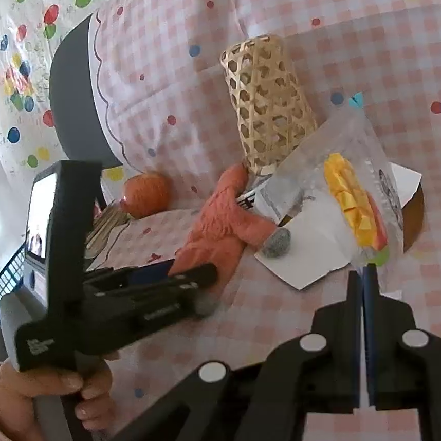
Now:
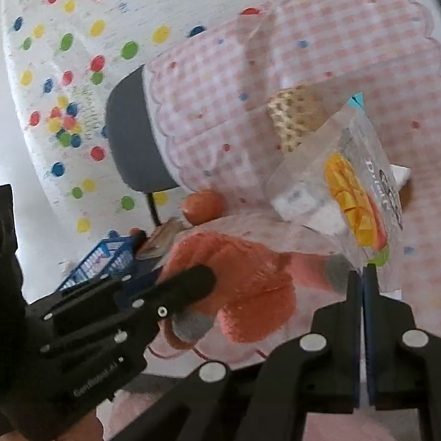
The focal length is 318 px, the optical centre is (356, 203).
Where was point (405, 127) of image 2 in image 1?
[422, 109]
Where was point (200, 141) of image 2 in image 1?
[140, 110]
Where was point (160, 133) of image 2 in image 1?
[100, 98]
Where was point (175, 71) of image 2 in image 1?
[120, 18]
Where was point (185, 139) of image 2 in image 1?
[125, 107]
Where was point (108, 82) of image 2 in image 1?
[60, 35]
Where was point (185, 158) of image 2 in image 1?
[126, 131]
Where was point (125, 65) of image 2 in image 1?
[78, 15]
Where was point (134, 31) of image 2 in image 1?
out of view
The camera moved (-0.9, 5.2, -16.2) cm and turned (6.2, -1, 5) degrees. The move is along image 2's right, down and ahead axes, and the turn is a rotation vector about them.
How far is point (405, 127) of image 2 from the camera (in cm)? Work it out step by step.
In image 1: (422, 109)
Lens distortion: too large to triangulate
Estimated depth ≈ 52.5 cm
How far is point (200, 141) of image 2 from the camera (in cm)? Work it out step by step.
In image 1: (140, 110)
Lens distortion: too large to triangulate
Estimated depth ≈ 52.8 cm
